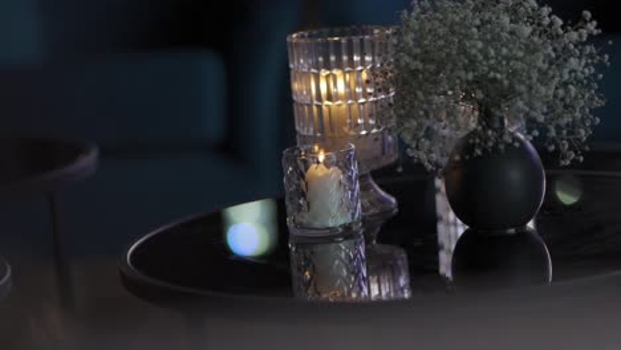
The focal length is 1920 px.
Can I get the width of the black round ceramic vase @ (495,183)? -> 0.10 m
Can I get the width of the square glass votive holder @ (321,191)? -> 0.08 m
Can I get the width of the tall ribbed glass candle holder @ (346,100)? -> 0.11 m
